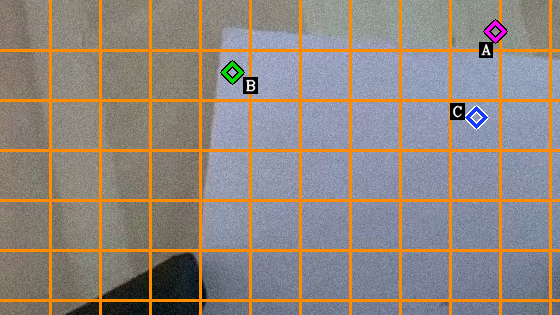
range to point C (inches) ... 3.9
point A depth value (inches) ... 3.9
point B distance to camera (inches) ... 4.2
